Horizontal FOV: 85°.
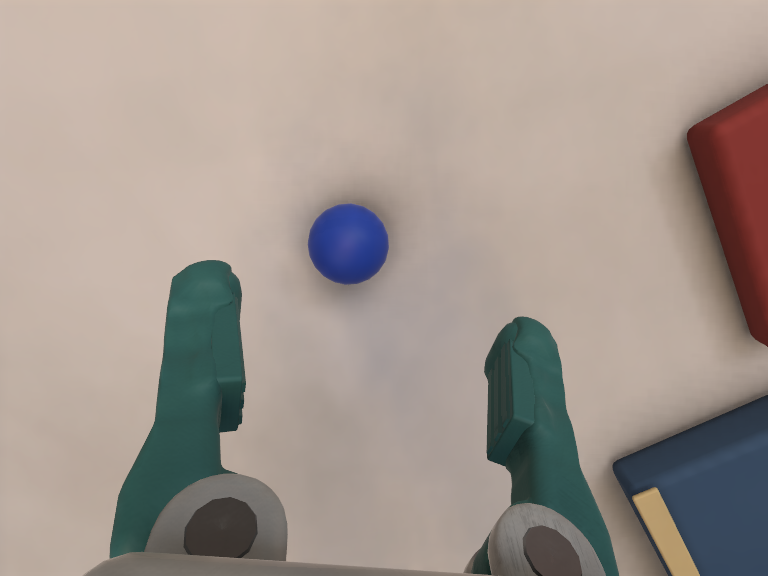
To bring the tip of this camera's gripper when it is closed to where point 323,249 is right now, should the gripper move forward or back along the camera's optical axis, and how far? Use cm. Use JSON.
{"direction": "forward", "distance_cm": 5.8}

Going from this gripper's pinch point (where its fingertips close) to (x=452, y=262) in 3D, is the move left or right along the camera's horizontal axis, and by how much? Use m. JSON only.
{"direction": "right", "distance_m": 0.039}

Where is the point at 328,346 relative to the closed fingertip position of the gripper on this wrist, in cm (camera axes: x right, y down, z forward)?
(-2.8, 2.4, 11.5)

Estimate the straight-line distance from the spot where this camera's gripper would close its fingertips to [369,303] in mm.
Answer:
106

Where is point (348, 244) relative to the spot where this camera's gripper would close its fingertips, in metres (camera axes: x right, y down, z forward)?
(-0.012, -0.028, 0.055)

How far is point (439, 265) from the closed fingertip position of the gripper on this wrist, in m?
0.106

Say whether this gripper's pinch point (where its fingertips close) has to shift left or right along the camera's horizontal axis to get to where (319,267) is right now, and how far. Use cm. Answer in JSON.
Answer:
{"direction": "left", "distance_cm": 2.5}

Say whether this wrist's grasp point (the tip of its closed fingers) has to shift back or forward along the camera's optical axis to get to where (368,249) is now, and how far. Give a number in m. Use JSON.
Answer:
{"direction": "forward", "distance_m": 0.059}

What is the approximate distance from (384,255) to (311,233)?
34mm

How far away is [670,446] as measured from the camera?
25.3 cm

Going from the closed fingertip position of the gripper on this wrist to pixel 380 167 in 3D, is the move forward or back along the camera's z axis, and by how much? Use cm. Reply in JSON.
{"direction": "forward", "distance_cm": 8.0}

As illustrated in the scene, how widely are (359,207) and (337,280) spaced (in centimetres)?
3.4

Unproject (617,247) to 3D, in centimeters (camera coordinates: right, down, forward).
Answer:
(12.1, -2.1, 21.8)

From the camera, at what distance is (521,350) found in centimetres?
11.1

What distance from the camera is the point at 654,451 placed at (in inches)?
10.07

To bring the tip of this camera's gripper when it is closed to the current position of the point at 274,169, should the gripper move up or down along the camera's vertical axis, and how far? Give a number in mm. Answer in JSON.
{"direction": "up", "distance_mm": 66}

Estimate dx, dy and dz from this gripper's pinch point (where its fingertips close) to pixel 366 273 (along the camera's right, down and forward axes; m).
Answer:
(-0.004, -0.016, 0.065)

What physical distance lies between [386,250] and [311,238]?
0.112 feet

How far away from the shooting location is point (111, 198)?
20.7 cm

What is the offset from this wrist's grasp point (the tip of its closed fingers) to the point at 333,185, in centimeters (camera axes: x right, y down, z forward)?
(-2.1, -5.9, 8.3)
